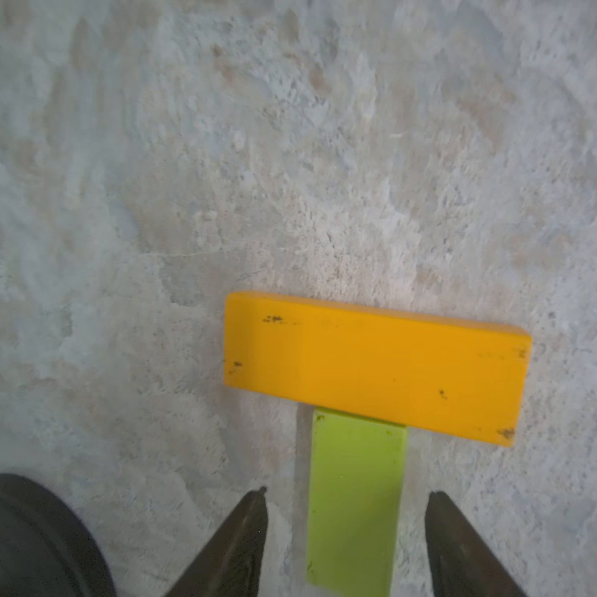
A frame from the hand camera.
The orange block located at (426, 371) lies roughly 41 mm from the fingertips.
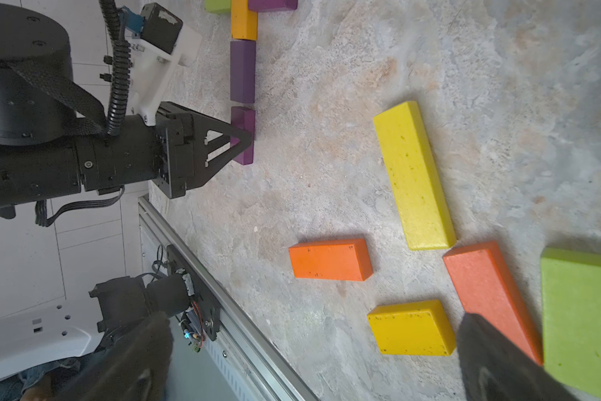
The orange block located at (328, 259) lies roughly 170 mm from the fingertips.
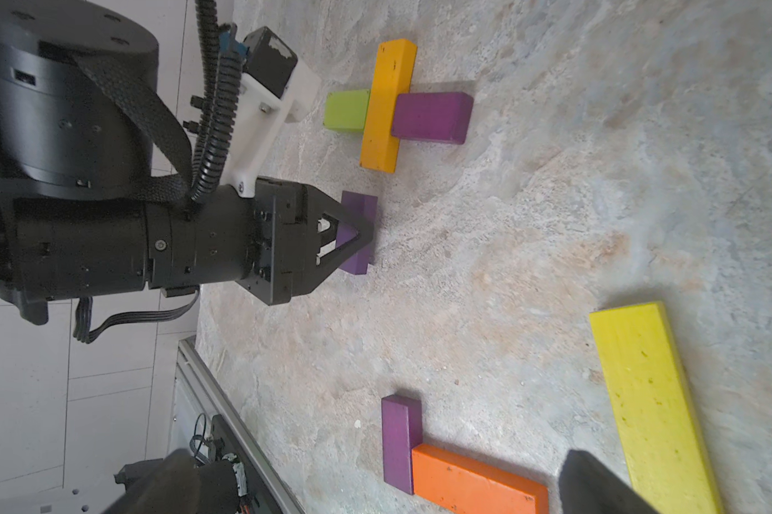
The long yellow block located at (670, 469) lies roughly 146 mm from the fingertips.
